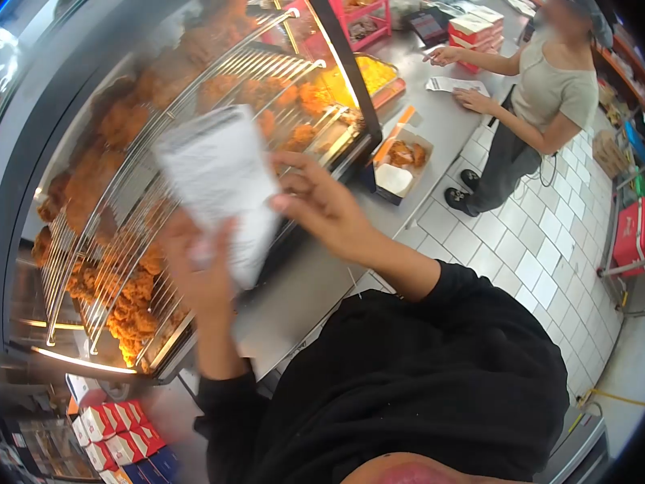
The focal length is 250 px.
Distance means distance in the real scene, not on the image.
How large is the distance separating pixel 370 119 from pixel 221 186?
0.408 meters

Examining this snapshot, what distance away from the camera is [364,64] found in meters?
0.675

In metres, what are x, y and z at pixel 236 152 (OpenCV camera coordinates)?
(-0.066, -0.070, 0.176)

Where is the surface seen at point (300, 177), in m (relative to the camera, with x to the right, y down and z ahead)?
(-0.022, -0.064, 0.242)

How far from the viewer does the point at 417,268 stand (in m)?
0.276

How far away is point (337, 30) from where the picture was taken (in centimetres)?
31.0

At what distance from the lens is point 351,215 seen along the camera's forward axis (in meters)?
0.237

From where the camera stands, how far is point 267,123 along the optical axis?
508mm

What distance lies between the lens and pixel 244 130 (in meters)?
0.171

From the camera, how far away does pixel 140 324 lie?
429 mm

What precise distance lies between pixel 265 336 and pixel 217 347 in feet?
1.479

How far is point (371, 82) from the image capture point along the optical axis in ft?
2.195

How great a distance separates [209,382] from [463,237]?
4.781ft

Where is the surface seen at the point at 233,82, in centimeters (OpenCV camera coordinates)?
(-17.6, -32.3, 40.2)

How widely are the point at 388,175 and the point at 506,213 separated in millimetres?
1273

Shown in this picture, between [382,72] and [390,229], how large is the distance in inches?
20.67

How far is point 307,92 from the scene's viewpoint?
1.606 ft

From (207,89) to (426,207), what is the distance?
131.6 cm
